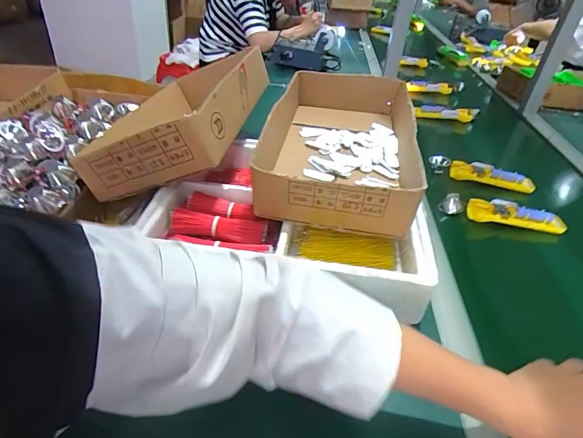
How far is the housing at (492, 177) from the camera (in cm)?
82.7
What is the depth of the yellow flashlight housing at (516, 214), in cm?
70.8
